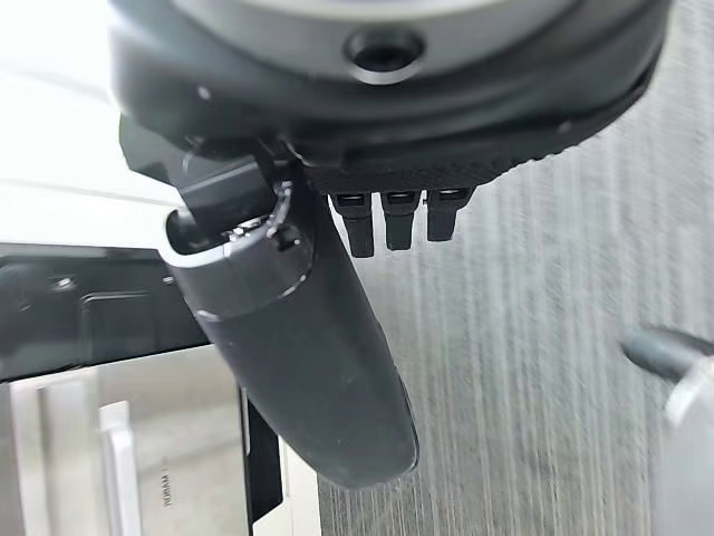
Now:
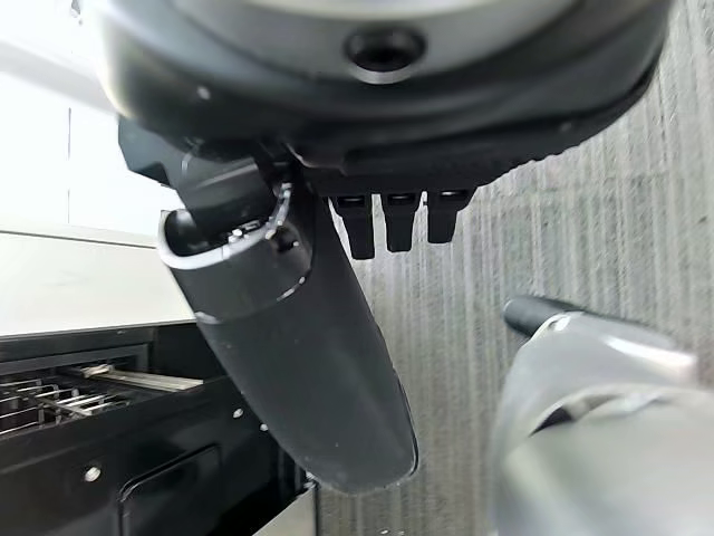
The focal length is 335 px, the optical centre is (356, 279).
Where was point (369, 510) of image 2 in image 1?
hidden
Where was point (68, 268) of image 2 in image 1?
[87, 199]
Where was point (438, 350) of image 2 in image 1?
[393, 273]
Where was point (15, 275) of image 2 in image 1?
[52, 201]
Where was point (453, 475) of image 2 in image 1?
[407, 377]
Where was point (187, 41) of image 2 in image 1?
on the gripper
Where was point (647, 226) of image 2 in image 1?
hidden
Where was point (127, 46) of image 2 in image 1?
on the gripper
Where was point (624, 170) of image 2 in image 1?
hidden
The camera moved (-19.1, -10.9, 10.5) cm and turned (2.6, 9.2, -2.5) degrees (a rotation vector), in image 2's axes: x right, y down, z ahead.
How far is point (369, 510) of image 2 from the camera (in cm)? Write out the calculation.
Match in image 1: hidden, so can't triangulate
Depth by eye: about 67.5 cm
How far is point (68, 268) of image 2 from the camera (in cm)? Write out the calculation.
Match in image 1: (87, 199)
Lens distortion: small
Corrected for the turn = (87, 199) rotated by (-2.6, -9.2, 2.5) degrees = (-7, 189)
Disparity in y = 189 - 268 = -79 px
Pixels from centre = 189 - 279 = -90 px
Depth = (focal length * move down - pixels from centre * move ahead) / disparity = (335 * (-10.9) - (-90) * 10.5) / (-79) = (-3651.5 - (-945)) / (-79) = -2706.5 / (-79) = 34.3 cm
